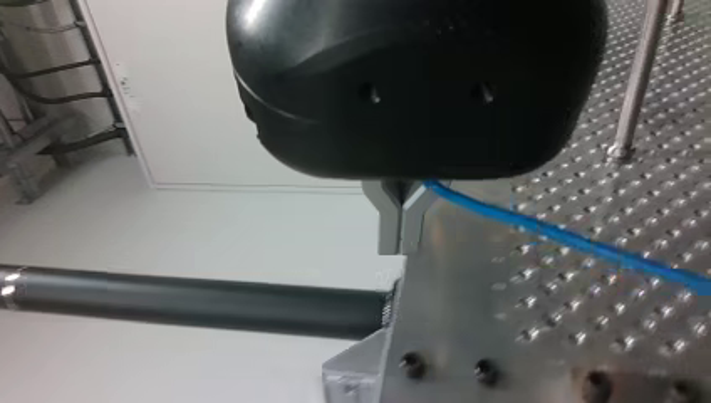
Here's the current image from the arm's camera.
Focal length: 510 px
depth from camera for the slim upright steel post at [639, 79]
31.9 cm
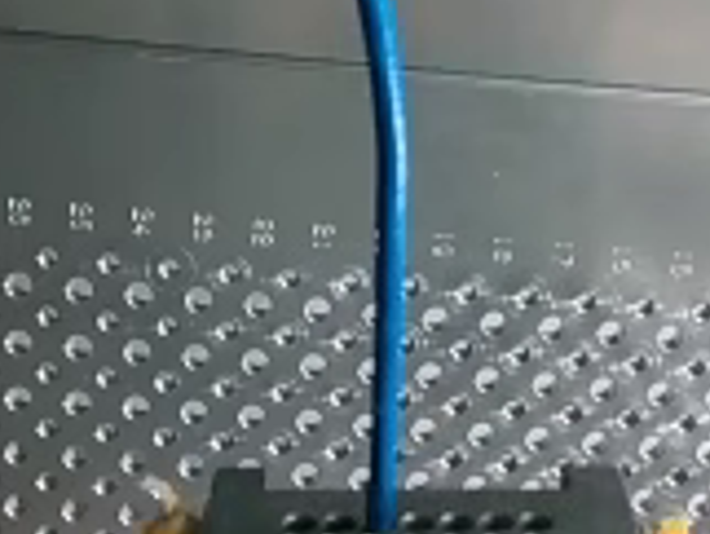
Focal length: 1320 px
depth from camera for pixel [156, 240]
44.3 cm
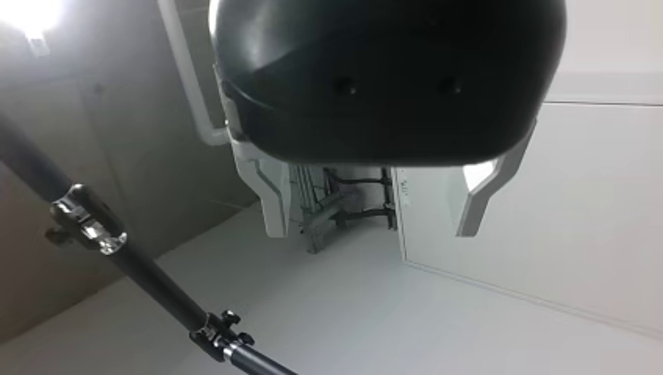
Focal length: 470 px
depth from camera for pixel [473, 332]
149.8 cm
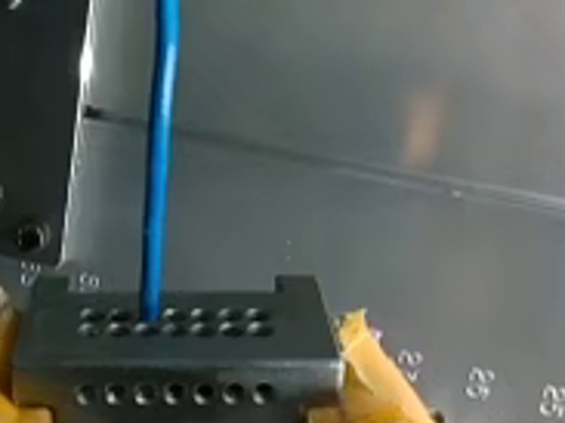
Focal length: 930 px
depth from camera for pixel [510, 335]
27.2 cm
